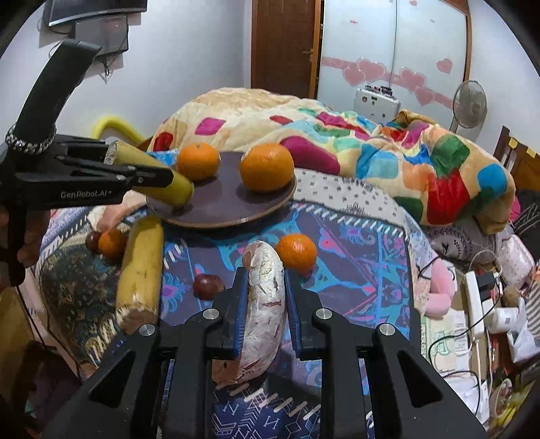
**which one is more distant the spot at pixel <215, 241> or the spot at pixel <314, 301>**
the spot at pixel <215, 241>

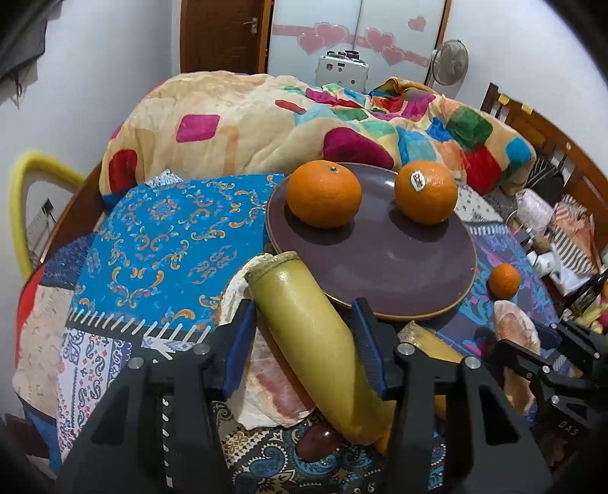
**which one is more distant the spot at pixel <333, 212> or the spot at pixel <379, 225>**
the spot at pixel <379, 225>

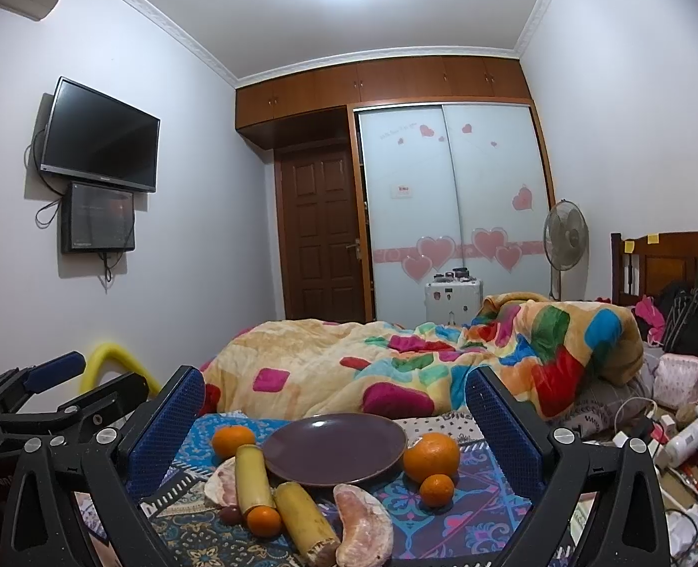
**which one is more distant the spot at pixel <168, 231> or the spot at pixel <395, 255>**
the spot at pixel <395, 255>

